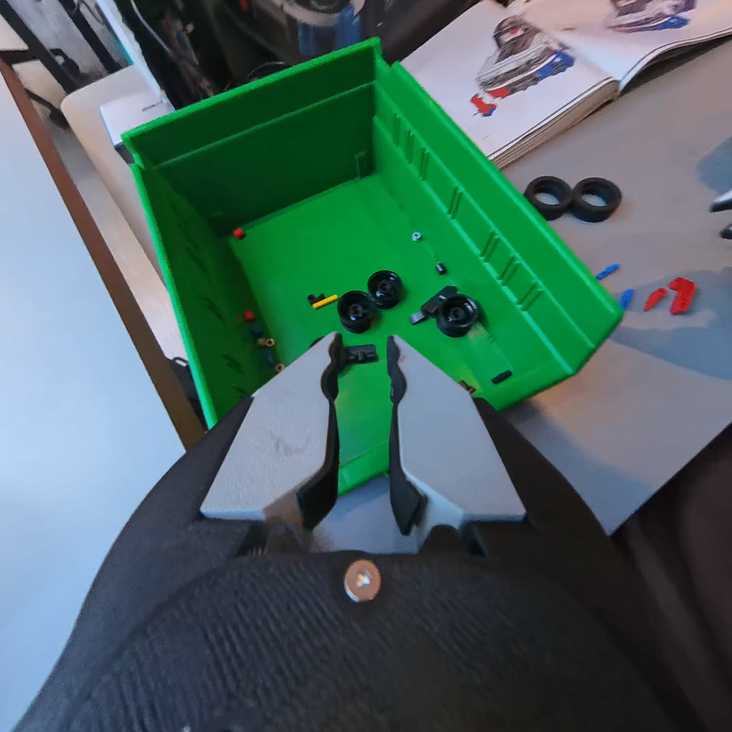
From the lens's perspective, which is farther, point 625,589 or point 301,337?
point 301,337

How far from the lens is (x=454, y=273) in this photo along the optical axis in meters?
0.272

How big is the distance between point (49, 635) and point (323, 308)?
9.96 inches

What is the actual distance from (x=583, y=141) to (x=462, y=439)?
16.30 inches

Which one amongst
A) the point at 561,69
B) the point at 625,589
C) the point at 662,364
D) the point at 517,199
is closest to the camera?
the point at 625,589

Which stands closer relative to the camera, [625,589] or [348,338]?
[625,589]

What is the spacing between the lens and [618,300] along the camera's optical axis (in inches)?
10.51

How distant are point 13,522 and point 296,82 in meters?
0.346

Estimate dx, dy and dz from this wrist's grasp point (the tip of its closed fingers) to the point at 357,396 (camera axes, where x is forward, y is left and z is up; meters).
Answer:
(0.100, 0.007, -0.040)

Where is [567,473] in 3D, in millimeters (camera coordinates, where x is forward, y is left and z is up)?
(226, -149, -79)

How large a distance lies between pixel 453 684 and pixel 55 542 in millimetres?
220

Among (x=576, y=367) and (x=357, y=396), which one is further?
(x=357, y=396)

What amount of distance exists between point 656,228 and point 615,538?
28.2 cm

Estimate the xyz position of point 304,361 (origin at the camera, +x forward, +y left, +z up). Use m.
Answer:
(0.111, 0.022, 0.002)

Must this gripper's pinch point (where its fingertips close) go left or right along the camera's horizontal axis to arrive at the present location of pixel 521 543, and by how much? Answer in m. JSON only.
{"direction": "right", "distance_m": 0.030}

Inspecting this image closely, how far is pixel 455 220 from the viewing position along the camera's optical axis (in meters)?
0.242

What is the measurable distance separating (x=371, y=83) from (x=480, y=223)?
6.51 inches

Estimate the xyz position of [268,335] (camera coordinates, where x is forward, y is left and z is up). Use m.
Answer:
(0.275, 0.088, 0.027)

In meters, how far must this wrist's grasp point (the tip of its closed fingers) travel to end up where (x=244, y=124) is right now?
0.226

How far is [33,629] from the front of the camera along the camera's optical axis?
150 mm

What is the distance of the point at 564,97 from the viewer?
0.312m

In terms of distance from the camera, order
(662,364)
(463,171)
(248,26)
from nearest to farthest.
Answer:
(463,171) < (662,364) < (248,26)

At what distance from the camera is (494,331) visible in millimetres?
253

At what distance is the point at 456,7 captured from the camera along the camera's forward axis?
0.373 m

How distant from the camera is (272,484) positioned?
69 mm

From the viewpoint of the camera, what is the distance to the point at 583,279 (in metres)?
0.165

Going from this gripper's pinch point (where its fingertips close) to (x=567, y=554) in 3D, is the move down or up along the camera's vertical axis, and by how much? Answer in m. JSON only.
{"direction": "down", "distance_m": 0.050}
